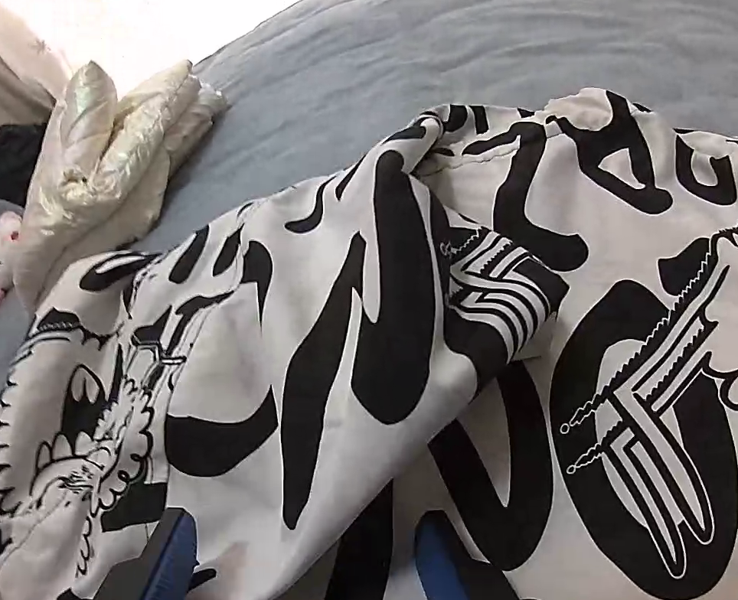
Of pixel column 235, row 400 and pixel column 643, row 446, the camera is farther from pixel column 235, row 400.
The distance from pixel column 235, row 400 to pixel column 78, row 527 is 86 mm.
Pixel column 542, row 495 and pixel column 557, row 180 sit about 110 mm from each other.
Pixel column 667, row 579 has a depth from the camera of 75 mm.
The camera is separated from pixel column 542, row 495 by 100 mm.
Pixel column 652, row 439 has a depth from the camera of 97 mm.
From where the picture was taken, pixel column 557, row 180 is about 159 mm away.
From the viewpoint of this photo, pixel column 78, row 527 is 136 mm away.
